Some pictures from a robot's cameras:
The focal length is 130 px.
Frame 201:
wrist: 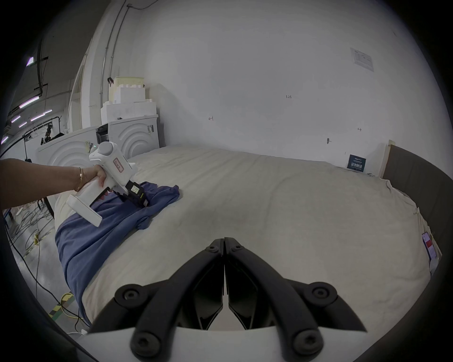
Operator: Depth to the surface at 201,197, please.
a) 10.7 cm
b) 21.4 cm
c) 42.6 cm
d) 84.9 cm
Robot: c)
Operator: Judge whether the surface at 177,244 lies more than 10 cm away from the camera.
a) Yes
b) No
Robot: a)
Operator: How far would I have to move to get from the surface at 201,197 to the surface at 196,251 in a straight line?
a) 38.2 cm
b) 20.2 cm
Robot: b)
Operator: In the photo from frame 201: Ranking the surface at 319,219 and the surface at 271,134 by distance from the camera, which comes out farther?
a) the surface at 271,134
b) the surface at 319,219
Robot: a)
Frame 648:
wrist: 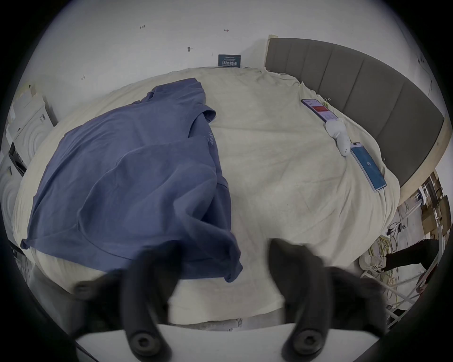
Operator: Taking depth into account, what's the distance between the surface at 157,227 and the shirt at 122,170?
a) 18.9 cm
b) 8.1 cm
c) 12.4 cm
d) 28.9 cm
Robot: c)
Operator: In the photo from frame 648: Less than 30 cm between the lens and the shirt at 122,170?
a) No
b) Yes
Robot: b)
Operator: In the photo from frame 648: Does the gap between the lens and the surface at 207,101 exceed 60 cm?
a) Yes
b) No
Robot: b)
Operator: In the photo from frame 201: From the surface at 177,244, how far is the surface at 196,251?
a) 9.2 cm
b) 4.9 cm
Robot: b)
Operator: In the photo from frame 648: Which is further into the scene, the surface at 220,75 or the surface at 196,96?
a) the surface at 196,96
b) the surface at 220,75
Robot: b)
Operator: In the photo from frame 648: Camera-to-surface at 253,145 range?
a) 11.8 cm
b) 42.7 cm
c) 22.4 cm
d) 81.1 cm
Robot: c)
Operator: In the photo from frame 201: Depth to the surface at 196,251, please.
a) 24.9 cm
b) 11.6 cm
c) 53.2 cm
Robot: a)
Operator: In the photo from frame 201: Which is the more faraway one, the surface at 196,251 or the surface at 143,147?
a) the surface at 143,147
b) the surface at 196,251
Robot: a)
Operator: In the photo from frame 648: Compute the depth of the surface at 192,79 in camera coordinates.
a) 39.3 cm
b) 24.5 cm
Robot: a)
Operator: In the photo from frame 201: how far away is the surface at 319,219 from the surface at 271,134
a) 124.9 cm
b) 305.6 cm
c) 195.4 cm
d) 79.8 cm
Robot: d)
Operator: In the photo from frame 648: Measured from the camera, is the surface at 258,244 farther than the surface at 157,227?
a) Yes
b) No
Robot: b)
